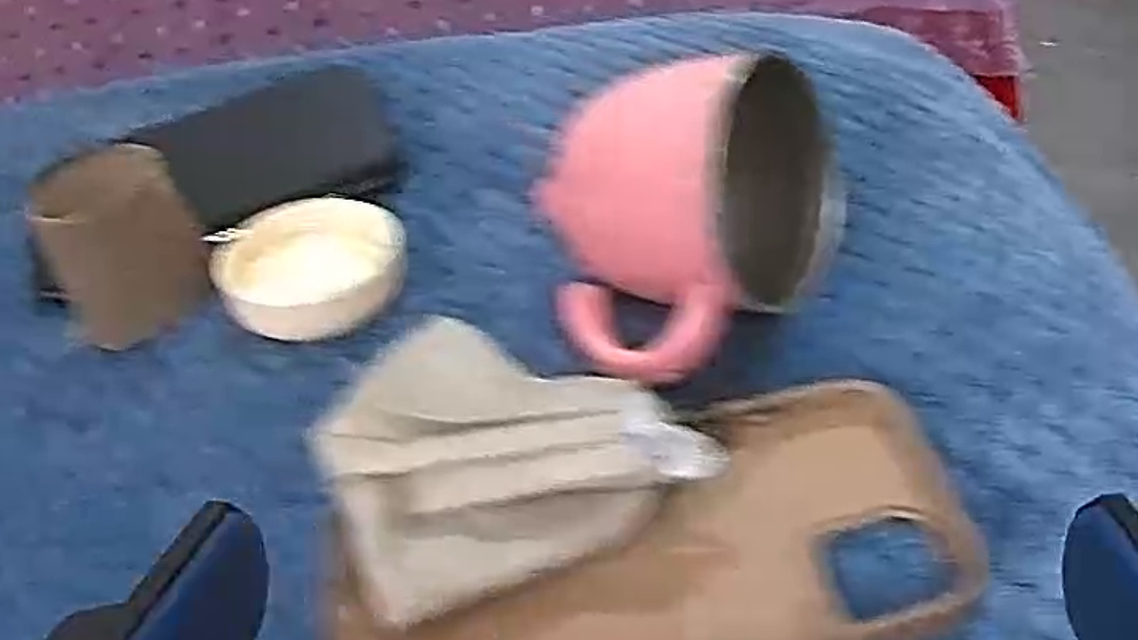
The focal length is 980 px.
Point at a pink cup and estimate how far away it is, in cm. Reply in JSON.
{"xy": [693, 230], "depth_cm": 26.2}
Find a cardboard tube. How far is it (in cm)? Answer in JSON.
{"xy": [114, 246], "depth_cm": 27.6}
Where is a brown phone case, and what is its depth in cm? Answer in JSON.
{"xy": [661, 610], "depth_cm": 20.9}
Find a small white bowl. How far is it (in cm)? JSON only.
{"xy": [313, 270], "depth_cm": 30.5}
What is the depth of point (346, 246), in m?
0.311
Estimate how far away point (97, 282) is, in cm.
27.9
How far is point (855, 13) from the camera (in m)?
1.025
